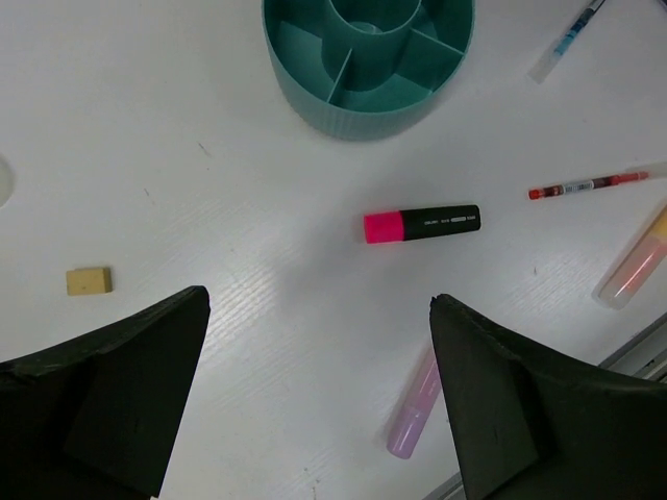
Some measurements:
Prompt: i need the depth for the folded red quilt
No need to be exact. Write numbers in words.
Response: no folded red quilt in view

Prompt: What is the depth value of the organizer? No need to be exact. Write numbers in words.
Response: twelve inches

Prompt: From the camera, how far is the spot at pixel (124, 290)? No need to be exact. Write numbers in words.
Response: fourteen inches

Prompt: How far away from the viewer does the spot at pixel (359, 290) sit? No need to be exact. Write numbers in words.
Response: fifteen inches

